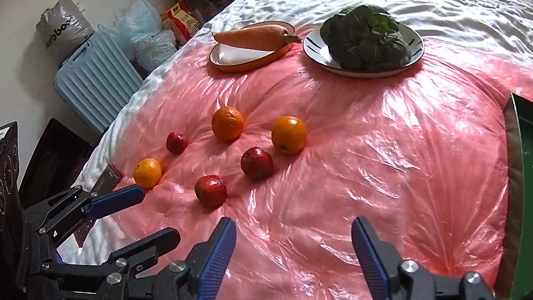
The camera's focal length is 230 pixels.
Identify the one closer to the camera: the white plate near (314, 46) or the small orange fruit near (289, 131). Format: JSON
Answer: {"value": "small orange fruit"}
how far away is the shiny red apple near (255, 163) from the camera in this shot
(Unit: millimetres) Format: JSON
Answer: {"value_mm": 233}
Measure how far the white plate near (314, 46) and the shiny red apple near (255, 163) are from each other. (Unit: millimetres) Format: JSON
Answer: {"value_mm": 240}
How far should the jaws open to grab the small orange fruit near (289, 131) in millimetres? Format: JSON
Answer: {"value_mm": 38}
